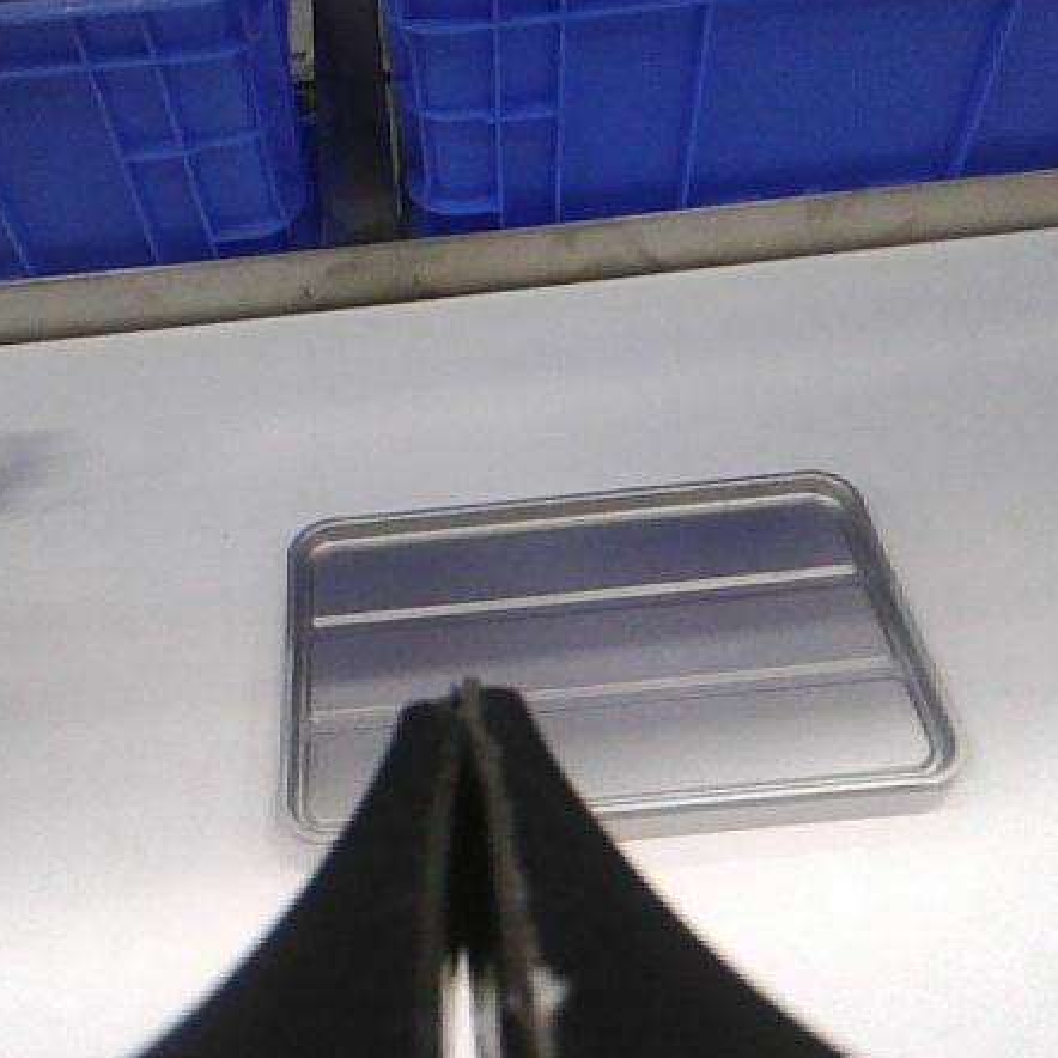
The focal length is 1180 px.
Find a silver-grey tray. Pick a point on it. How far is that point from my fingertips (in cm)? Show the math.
Where the fingertips would meet: at (472, 787), depth: about 11.7 cm
Silver-grey tray: at (707, 645), depth: about 44.1 cm
Ahead = object depth - fingertip depth = 44.1 - 11.7 = 32.4 cm
Right of the fingertips: about 9.6 cm
Down from the fingertips: about 3.6 cm
Distance = sqrt(ahead^2 + right^2 + down^2) = sqrt(32.4^2 + 9.6^2 + 3.6^2) = 34.0 cm
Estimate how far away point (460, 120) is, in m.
0.54
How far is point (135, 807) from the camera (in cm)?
41.7
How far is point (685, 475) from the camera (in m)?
0.51
